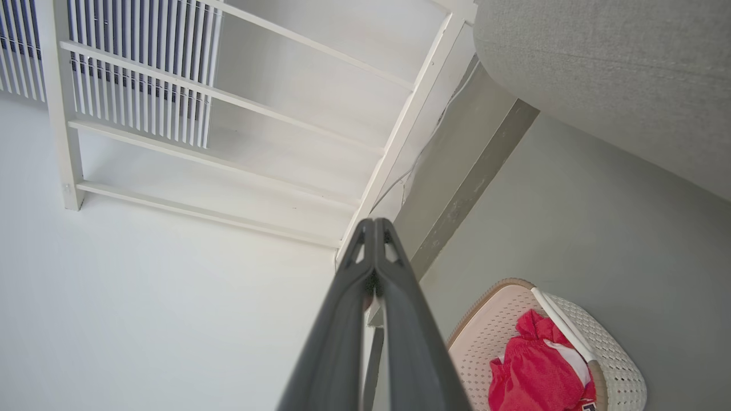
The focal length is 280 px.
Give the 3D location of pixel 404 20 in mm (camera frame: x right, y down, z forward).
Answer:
(106, -543, 811)

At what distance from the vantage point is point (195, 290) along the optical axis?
0.84m

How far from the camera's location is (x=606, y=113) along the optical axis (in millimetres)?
213

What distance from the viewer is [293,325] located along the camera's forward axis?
926 millimetres

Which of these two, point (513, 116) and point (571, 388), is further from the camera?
point (513, 116)

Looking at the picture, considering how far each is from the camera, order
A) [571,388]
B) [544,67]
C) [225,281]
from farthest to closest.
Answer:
[225,281]
[571,388]
[544,67]

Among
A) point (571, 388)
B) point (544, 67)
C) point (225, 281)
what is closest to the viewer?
point (544, 67)

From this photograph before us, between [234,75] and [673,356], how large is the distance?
1113 mm

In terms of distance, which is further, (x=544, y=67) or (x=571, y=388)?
(x=571, y=388)

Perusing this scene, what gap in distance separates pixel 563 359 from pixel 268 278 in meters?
0.81

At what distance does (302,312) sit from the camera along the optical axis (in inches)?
37.17

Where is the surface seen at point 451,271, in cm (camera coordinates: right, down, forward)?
(22.8, 18.2, 76.1)

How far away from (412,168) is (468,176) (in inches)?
13.49

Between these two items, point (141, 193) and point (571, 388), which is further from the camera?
point (141, 193)

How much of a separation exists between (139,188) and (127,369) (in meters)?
0.52

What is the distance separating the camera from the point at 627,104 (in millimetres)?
184

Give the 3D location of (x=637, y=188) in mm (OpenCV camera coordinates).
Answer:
(398, -24, 399)

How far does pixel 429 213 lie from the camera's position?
32.40 inches

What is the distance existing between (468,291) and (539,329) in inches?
9.47

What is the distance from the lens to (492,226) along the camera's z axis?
663 millimetres

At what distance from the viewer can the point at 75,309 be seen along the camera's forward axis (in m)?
0.72

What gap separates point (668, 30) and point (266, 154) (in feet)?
3.26

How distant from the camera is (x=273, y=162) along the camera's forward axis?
38.75 inches
